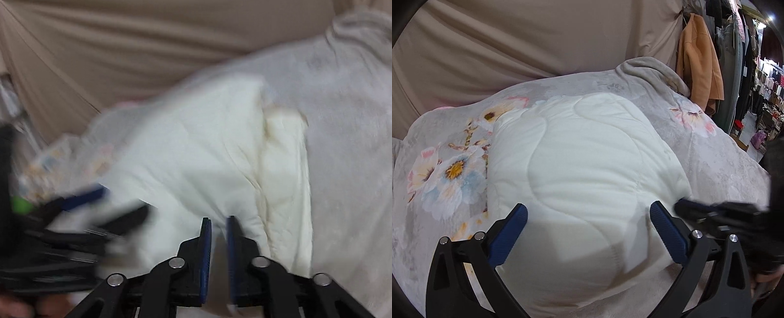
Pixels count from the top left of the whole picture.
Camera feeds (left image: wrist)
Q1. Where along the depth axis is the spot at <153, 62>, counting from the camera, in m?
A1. About 0.638 metres.

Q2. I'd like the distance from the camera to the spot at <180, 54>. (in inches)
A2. 23.9 inches, roughly.

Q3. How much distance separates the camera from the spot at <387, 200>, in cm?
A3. Around 15.2 centimetres.

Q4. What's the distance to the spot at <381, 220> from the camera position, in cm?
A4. Somewhere near 14.1 centimetres.

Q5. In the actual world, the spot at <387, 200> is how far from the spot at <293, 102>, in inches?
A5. ~10.5 inches

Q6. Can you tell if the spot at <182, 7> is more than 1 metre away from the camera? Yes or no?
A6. No

